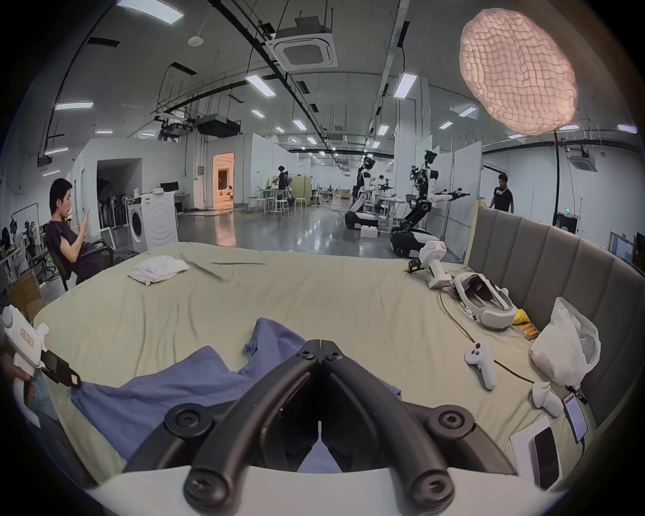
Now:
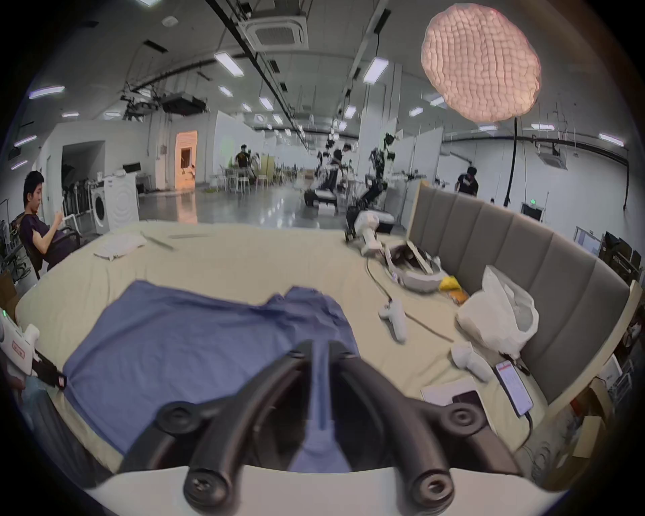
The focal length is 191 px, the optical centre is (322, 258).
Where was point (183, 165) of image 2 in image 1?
[221, 186]
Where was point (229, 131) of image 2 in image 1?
[265, 153]
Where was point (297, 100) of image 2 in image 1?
[329, 120]
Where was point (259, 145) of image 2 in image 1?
[294, 166]
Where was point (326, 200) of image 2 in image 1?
[368, 222]
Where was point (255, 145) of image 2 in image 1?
[291, 167]
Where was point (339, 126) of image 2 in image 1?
[372, 145]
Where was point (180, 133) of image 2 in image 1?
[216, 154]
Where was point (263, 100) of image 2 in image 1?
[296, 121]
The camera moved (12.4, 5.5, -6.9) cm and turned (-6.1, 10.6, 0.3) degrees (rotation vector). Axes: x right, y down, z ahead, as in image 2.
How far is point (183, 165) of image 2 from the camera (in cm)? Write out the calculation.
In image 1: (221, 186)
Lens distortion: too large to triangulate
Depth by eye ≈ 537.3 cm
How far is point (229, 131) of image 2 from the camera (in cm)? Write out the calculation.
In image 1: (265, 153)
Lens distortion: too large to triangulate
Depth by eye ≈ 533.1 cm
